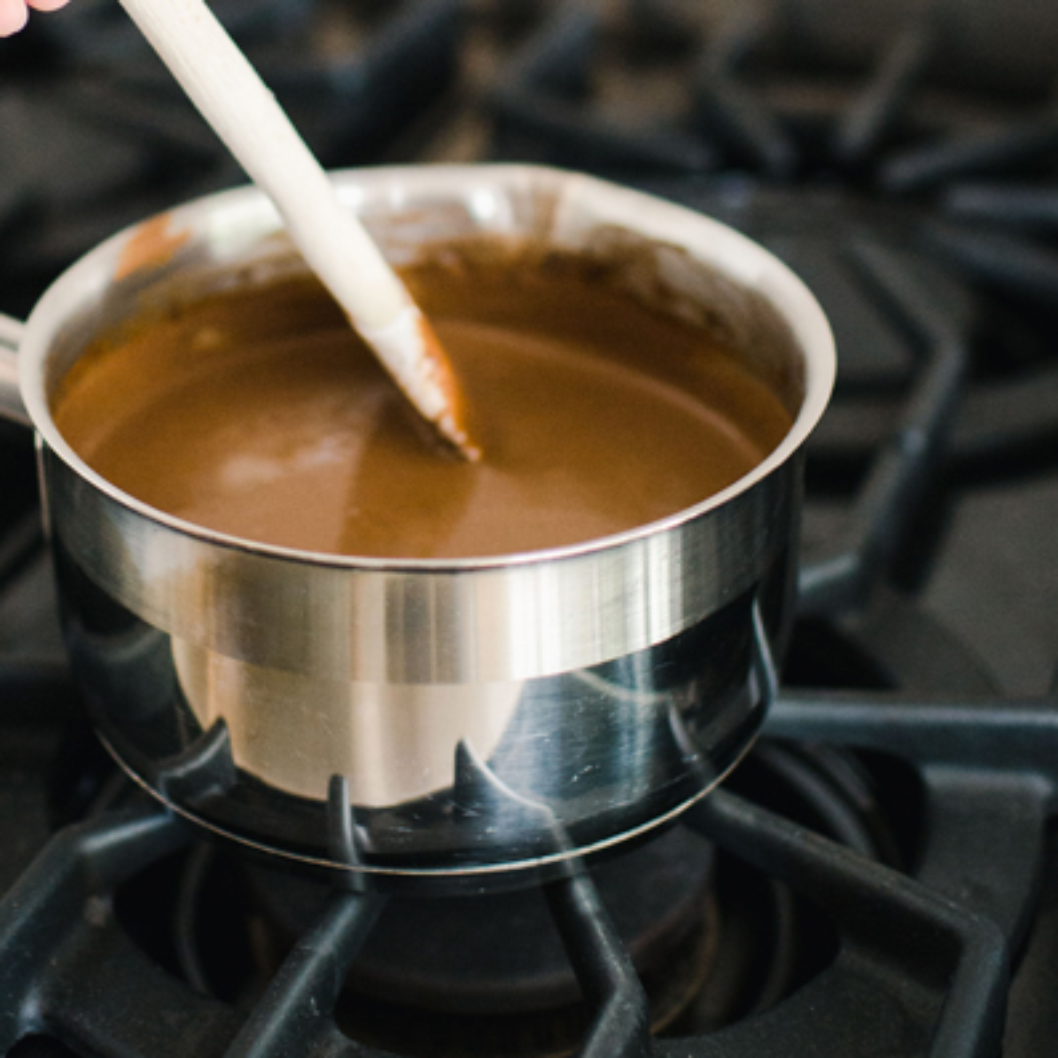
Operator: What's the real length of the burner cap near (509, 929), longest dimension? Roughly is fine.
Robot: 8 centimeters.
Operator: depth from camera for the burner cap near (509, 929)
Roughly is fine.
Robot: 67 centimeters.
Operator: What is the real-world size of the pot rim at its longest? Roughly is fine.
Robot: 17 centimeters.
